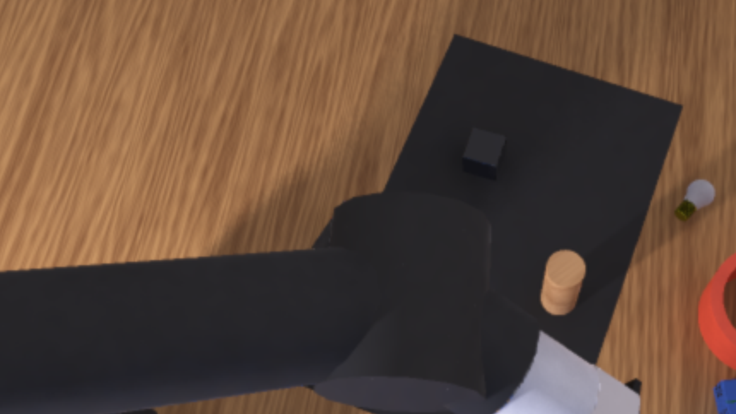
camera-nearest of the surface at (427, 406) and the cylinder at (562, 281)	The surface at (427, 406)
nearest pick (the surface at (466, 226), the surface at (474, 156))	The surface at (466, 226)
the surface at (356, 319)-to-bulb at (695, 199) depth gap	29.5cm
